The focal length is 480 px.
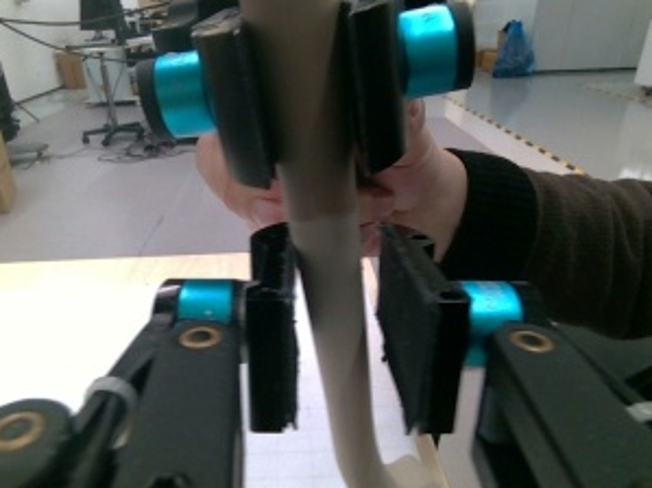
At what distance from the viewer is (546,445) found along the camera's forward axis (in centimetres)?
5.6

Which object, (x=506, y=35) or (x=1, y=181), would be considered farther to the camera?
(x=506, y=35)

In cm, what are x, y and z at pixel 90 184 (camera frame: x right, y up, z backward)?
(-134.8, 34.4, -260.9)

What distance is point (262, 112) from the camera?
7.7 cm

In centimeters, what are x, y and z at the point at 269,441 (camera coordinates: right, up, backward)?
(-4.2, -14.3, -34.1)

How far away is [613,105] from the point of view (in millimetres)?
3778

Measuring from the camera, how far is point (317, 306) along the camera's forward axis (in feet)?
0.33

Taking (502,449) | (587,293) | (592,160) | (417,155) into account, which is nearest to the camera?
(502,449)

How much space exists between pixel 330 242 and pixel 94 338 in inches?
16.73

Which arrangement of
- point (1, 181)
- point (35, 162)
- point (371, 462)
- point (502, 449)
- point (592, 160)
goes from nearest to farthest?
point (502, 449)
point (371, 462)
point (1, 181)
point (592, 160)
point (35, 162)

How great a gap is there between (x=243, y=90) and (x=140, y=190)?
2.65 metres

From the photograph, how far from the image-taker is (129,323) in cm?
46.2

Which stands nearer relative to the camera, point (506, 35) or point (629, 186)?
point (629, 186)

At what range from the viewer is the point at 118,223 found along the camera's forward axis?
2151 millimetres

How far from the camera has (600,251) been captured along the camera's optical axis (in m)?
0.27

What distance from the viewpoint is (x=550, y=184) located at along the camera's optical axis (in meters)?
0.27

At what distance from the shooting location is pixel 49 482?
0.05m

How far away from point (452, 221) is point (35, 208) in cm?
258.9

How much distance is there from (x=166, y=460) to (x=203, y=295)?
3.8 centimetres

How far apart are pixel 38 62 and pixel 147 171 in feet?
8.57

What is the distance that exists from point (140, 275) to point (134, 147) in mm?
3051

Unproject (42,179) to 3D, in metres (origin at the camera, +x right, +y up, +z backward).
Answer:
(-1.683, 0.383, -2.682)

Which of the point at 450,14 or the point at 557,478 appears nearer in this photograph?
the point at 557,478
